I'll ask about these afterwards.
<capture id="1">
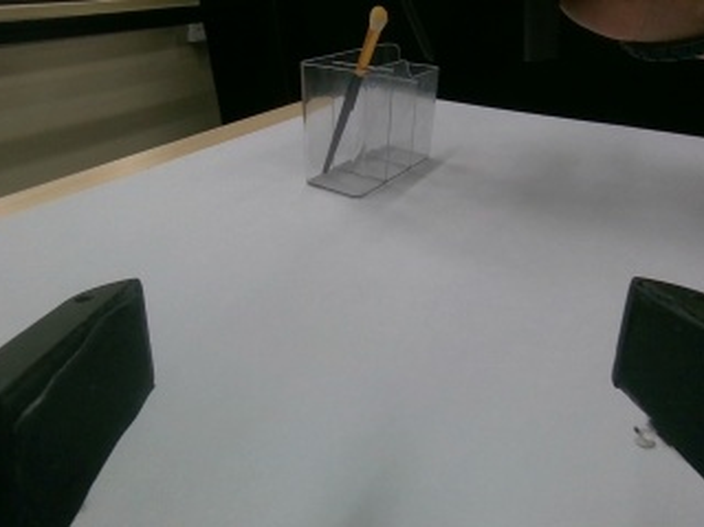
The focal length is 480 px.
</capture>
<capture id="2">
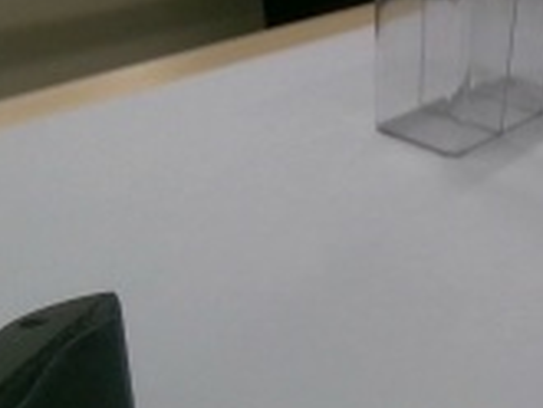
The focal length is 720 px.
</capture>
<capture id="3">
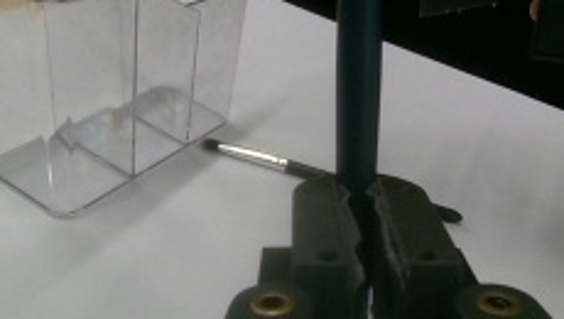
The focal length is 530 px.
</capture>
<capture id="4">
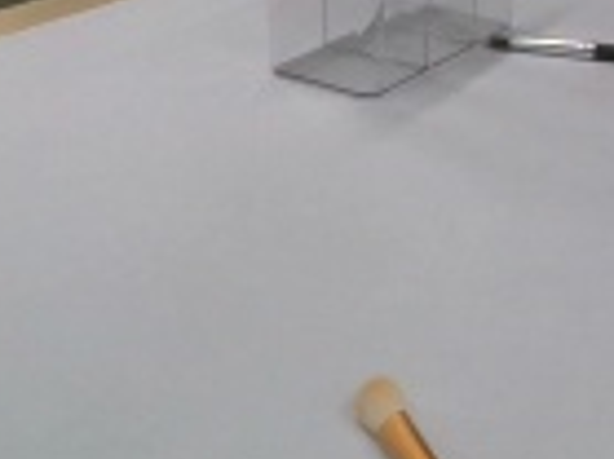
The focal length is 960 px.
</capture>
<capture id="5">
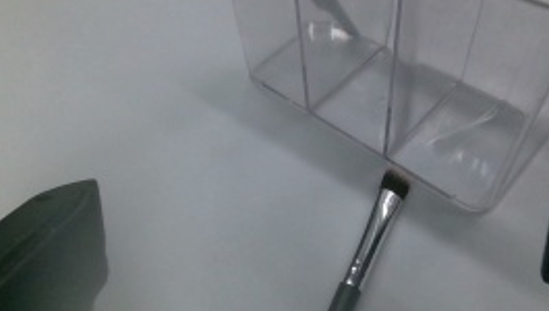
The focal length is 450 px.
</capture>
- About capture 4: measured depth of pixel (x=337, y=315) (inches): 10.7
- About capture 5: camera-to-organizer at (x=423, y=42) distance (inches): 4.9
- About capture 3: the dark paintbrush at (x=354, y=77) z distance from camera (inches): 3.4
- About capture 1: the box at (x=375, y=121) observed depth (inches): 14.7
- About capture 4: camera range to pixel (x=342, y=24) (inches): 15.7
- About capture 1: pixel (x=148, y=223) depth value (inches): 13.9
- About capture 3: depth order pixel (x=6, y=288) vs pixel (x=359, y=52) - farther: pixel (x=6, y=288)
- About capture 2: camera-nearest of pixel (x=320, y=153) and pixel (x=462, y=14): pixel (x=462, y=14)
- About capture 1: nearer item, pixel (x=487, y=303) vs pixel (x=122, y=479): pixel (x=122, y=479)
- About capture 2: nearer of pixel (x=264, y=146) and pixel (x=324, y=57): pixel (x=264, y=146)
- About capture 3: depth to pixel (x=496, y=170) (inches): 13.5
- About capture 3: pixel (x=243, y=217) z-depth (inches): 10.5
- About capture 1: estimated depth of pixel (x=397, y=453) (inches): 7.5
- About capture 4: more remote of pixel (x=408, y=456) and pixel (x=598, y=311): pixel (x=598, y=311)
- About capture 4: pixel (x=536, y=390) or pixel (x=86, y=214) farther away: pixel (x=86, y=214)
